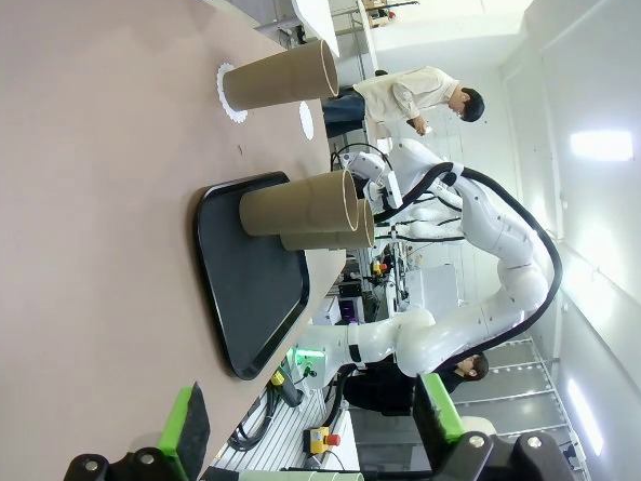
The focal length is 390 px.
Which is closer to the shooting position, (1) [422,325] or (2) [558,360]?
(1) [422,325]

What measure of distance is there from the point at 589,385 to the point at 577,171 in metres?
2.137

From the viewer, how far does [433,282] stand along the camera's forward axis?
2638 millimetres

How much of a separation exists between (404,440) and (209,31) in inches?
156.67

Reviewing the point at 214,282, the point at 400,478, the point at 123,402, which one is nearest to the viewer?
the point at 123,402

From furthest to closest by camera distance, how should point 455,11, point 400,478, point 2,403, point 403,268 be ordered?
point 455,11, point 403,268, point 400,478, point 2,403

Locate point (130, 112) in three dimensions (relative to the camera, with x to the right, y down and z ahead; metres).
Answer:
(-0.191, -0.130, 0.348)

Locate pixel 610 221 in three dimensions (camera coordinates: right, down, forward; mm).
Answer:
(2511, -188, 2736)

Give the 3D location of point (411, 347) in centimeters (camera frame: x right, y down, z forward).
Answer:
(22.8, 26.6, 93.6)

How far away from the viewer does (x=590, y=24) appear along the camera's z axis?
2416 mm

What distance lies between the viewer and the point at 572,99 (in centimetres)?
309.1

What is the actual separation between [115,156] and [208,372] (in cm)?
26.5

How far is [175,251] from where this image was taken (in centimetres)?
40.4

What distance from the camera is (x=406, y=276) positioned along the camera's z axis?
2.766 m

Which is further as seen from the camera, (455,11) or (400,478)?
(455,11)

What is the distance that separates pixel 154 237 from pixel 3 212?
6.80 inches

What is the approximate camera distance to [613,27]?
6.943 ft

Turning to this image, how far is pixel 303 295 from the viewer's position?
754mm

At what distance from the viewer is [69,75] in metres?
0.269

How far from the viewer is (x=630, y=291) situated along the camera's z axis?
244.6cm

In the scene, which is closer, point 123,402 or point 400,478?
point 123,402

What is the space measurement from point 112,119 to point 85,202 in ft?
0.296

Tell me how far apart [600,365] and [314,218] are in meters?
3.799
